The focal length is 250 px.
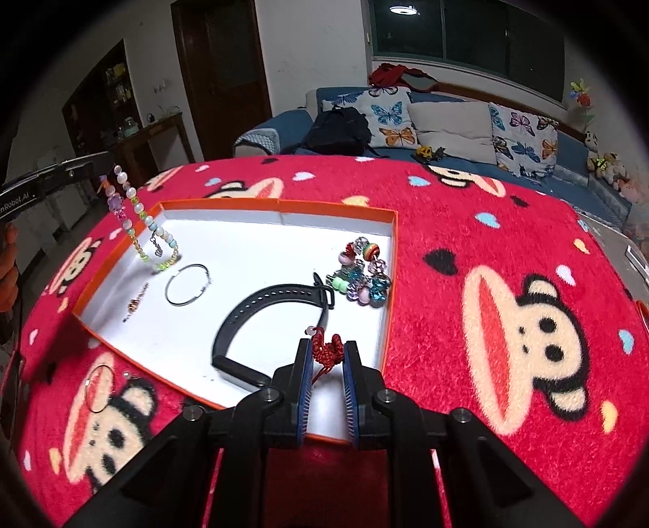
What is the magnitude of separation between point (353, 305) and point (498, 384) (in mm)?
124

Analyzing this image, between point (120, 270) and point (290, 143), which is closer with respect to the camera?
point (120, 270)

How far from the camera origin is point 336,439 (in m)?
0.10

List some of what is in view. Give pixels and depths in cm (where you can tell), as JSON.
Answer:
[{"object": "thin silver ring", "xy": [187, 279]}, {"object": "small gold chain", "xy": [133, 304]}, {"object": "orange-rimmed white tray", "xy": [280, 206], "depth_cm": 24.1}, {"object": "red knotted cord charm", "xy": [328, 350]}, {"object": "black watch band", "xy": [248, 307]}, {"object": "thin silver hoop", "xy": [97, 389]}]

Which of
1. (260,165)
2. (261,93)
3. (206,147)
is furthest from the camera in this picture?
(206,147)

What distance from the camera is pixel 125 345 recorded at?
0.549ft

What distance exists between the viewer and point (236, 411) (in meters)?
0.07

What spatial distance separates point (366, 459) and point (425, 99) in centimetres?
181.3

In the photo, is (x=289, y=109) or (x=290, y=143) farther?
(x=289, y=109)

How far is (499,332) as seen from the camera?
15.5cm

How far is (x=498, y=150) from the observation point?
45.46 inches

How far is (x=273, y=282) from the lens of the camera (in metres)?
0.20

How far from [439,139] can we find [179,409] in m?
1.68

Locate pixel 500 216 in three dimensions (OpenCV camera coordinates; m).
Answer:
(0.218, -0.080, 0.248)

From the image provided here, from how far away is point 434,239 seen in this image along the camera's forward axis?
227 mm

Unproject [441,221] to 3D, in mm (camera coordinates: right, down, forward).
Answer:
(127, -65, 245)

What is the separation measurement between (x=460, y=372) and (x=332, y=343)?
0.09m

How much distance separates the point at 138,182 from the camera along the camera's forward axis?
1.56 metres
